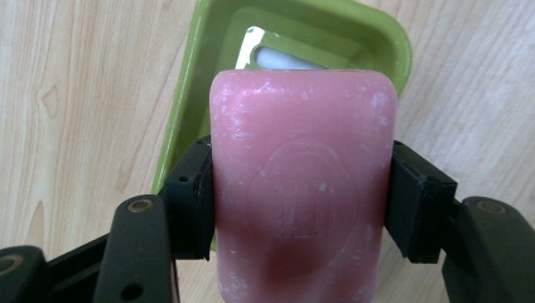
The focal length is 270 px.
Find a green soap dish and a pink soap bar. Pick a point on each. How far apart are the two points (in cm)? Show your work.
Green soap dish: at (338, 34), depth ≈ 12.3 cm
Pink soap bar: at (303, 121), depth ≈ 7.2 cm
Offset across the image ≈ 5.0 cm
Depth offset = 12.3 − 7.2 = 5.1 cm
Straight-line distance = √(offset across the image² + depth offset²) = √(5.0² + 5.1²) = 7.1 cm
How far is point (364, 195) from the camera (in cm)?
7.7
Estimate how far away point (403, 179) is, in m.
0.076
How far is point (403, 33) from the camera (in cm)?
10.5
